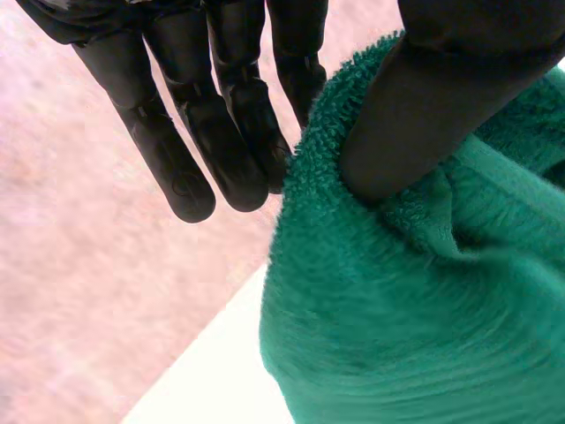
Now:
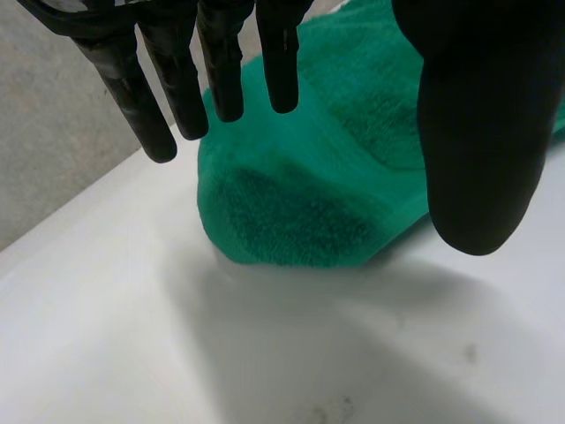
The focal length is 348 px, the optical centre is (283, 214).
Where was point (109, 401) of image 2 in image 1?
out of view
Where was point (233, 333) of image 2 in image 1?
out of view
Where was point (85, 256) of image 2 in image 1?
out of view
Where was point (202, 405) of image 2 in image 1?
out of view
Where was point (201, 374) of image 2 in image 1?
out of view
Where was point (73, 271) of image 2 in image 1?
out of view
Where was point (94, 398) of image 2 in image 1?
out of view
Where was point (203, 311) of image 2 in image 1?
out of view
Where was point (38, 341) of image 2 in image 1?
out of view
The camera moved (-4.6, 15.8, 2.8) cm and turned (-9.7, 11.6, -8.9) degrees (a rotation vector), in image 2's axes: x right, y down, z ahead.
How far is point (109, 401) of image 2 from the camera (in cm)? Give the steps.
Same point in image 1: out of view, so can't triangulate
Depth: about 16.8 cm
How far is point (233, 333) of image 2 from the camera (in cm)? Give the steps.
Same point in image 1: out of view, so can't triangulate
Depth: about 17.0 cm
